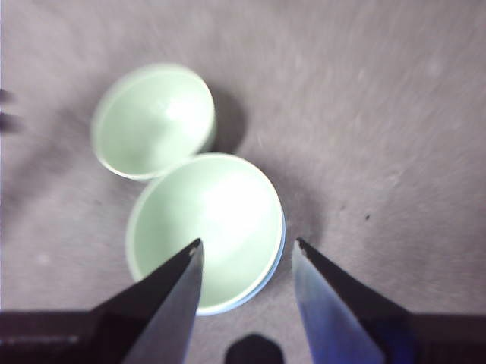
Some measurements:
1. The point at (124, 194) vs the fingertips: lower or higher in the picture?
Higher
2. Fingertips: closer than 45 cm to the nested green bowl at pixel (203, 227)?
Yes
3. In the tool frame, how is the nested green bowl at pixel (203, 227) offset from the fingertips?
4.6 cm left / 10.0 cm down / 19.4 cm forward
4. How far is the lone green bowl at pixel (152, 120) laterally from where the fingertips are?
11.5 cm left
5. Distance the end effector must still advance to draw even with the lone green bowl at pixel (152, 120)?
29.4 cm
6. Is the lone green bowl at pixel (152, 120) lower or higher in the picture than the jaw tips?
Higher
